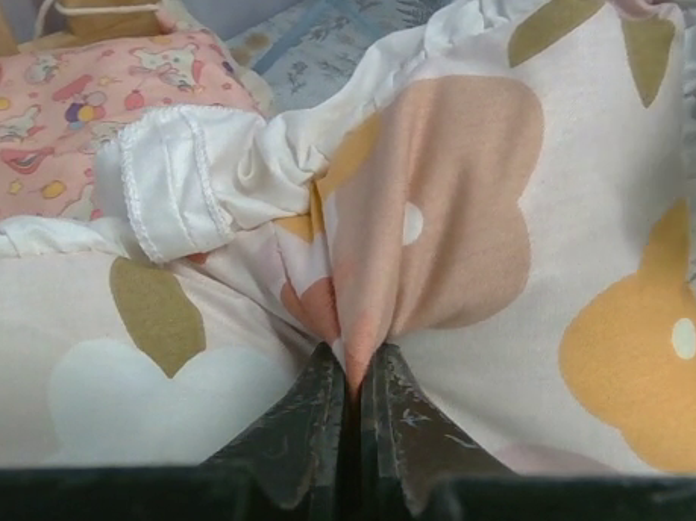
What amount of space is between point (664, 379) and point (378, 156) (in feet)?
0.266

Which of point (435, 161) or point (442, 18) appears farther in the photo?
point (442, 18)

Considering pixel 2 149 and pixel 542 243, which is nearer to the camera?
pixel 542 243

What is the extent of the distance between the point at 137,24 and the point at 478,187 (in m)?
0.526

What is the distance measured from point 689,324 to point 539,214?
0.155ft

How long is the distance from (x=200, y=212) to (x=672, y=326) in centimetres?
11.1

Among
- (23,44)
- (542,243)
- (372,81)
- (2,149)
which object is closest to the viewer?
(542,243)

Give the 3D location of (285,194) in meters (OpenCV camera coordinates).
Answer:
(-0.014, -0.015, 0.150)

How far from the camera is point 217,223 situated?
0.148 meters

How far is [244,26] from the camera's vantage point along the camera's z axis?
0.805m

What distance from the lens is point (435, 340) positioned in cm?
14.0

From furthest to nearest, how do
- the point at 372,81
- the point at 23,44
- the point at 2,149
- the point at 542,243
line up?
the point at 23,44
the point at 2,149
the point at 372,81
the point at 542,243

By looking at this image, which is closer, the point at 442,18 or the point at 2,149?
the point at 442,18

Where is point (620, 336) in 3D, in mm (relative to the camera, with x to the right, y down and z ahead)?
(60, 17, 141)

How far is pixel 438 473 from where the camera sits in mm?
74

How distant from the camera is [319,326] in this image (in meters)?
0.139

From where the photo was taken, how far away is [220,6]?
759 mm

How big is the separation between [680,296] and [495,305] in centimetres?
4.7

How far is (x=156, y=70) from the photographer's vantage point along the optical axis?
0.493m

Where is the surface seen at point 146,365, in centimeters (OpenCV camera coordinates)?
(-4.3, 2.3, 14.1)

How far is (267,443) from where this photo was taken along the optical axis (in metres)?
0.086

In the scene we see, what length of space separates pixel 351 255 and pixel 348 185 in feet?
0.058

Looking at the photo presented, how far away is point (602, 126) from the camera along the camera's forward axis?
0.464ft
